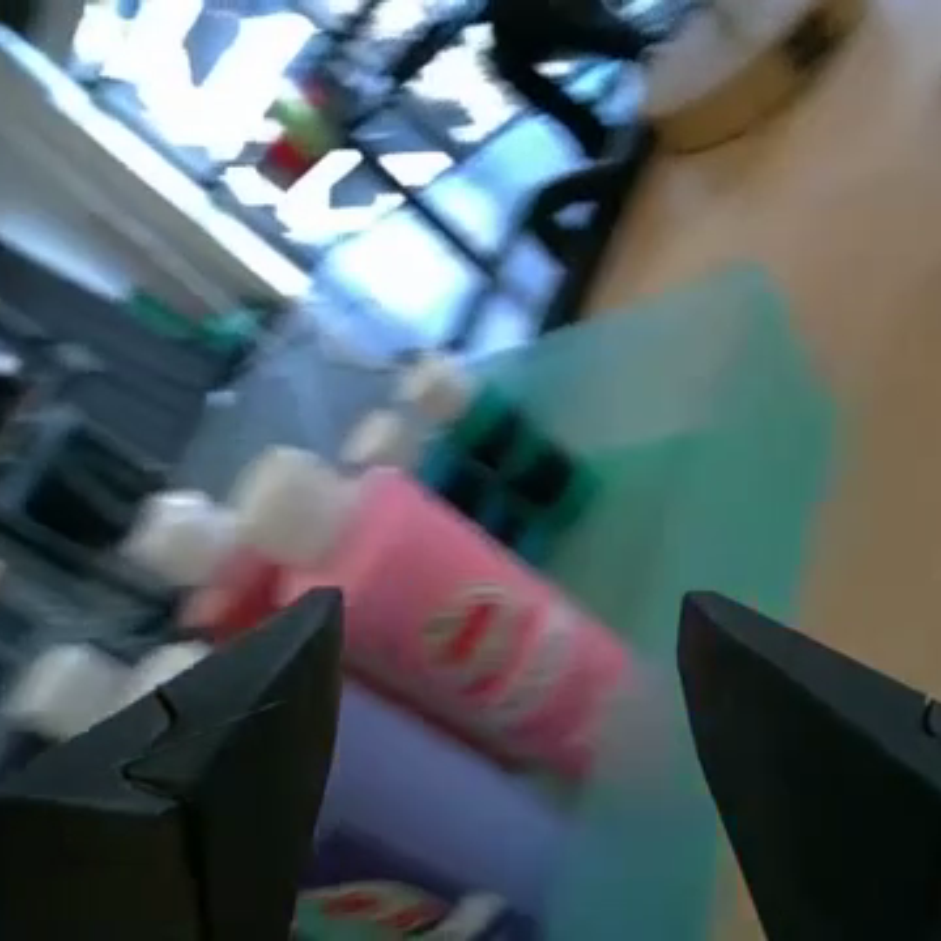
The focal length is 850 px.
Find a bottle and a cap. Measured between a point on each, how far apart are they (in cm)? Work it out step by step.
Bottle: pixel (471, 641), depth ≈ 22.9 cm
Cap: pixel (181, 539), depth ≈ 27.4 cm
Offset in the image plane ≈ 9.5 cm
Depth offset = 27.4 - 22.9 = 4.5 cm
Distance = √(offset in the image plane² + depth offset²) = √(9.5² + 4.5²) = 10.5 cm
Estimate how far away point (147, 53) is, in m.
4.280
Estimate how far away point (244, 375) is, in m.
5.204
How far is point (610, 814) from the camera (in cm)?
21.1
